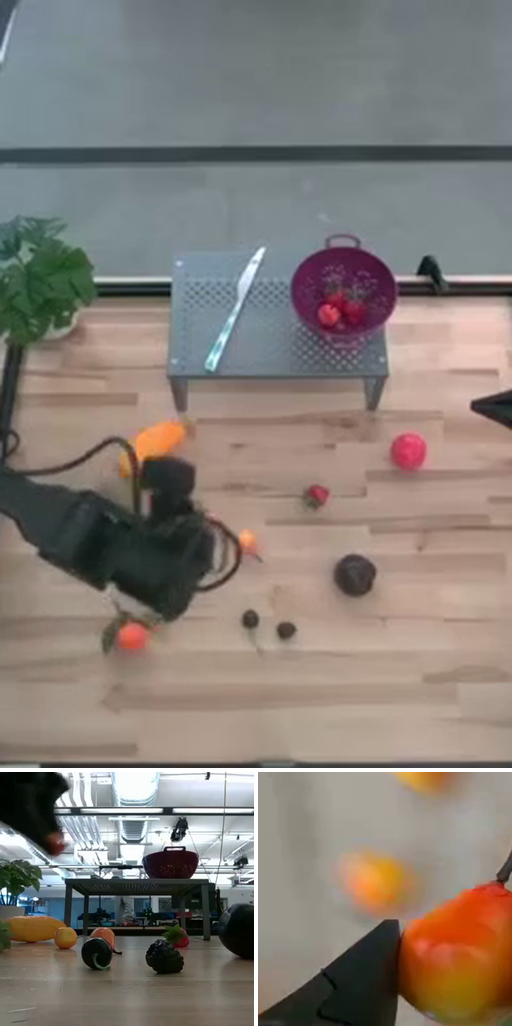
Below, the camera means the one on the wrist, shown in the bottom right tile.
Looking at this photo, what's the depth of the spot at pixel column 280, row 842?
0.252 m
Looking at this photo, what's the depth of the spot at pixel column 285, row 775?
0.248 m
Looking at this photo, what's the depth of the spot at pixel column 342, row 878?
0.235 m
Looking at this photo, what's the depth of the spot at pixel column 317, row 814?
0.240 m
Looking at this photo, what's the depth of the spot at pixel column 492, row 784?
0.196 m
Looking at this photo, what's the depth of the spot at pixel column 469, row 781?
0.201 m
